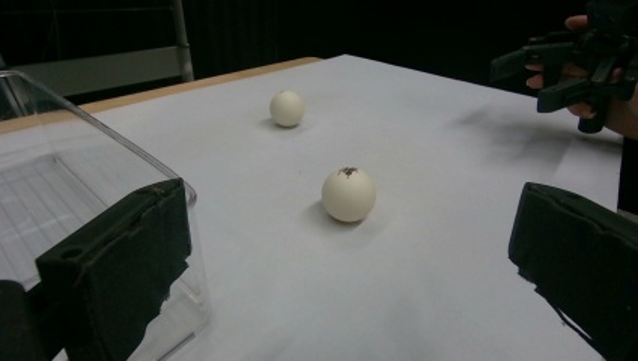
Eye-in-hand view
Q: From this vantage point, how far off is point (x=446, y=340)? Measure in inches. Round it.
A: Somewhere near 7 inches.
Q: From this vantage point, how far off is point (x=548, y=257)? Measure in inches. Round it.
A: Somewhere near 3 inches.
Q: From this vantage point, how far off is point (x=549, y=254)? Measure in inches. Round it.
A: Somewhere near 3 inches.
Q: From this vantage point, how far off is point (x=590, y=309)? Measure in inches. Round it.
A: Somewhere near 3 inches.
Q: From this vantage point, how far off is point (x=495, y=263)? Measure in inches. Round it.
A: Somewhere near 9 inches.
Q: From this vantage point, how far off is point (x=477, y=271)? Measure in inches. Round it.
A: Somewhere near 8 inches.
